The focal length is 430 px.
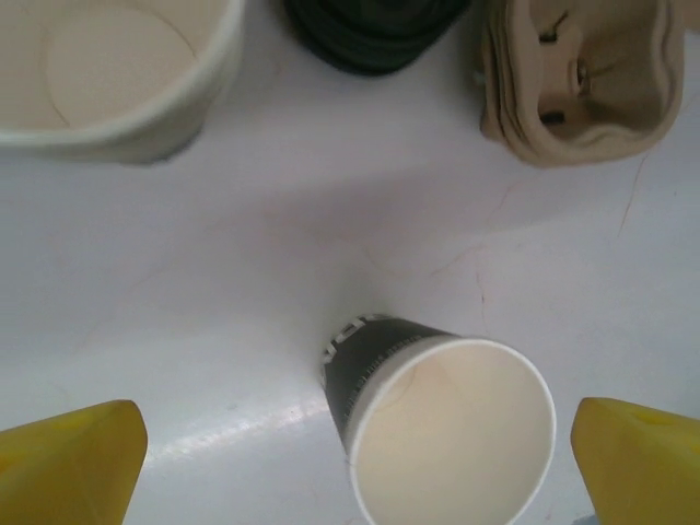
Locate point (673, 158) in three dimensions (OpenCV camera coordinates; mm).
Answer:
(248, -80, 328)

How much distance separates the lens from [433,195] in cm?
27.1

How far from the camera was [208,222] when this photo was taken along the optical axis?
0.766ft

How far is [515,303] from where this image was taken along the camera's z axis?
0.973ft

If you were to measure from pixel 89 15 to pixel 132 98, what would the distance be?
4.2 cm

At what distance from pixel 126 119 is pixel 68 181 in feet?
0.503

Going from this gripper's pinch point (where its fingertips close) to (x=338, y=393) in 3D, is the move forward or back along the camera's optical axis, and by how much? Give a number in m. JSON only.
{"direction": "forward", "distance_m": 0.100}

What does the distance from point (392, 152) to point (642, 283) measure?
228 mm

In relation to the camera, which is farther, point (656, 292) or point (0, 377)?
point (656, 292)

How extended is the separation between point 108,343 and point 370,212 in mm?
161

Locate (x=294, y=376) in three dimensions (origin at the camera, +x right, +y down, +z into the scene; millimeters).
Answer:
(-33, 68, 255)

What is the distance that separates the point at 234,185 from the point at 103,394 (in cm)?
13.1

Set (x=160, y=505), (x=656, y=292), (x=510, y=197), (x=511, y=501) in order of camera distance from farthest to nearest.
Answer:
1. (x=656, y=292)
2. (x=510, y=197)
3. (x=160, y=505)
4. (x=511, y=501)

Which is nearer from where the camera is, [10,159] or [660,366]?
[10,159]

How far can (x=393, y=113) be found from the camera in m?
0.259

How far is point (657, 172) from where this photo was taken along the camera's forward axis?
12.77 inches

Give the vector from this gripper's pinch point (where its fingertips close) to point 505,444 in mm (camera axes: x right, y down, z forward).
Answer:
(67, 45, 94)

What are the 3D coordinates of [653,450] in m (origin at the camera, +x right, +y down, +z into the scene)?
(0.050, 0.031, 0.070)

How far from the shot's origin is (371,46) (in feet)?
0.675

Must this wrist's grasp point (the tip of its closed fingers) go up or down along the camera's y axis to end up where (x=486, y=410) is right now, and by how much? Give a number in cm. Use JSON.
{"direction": "down", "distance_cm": 3.4}

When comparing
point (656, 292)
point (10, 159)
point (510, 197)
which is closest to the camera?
point (10, 159)

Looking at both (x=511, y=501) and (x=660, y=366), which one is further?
(x=660, y=366)

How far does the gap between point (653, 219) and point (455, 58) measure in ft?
0.660

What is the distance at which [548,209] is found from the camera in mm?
298

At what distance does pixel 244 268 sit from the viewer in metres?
0.241

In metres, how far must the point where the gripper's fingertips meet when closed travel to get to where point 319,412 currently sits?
0.179

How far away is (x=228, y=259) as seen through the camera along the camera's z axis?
0.238 m
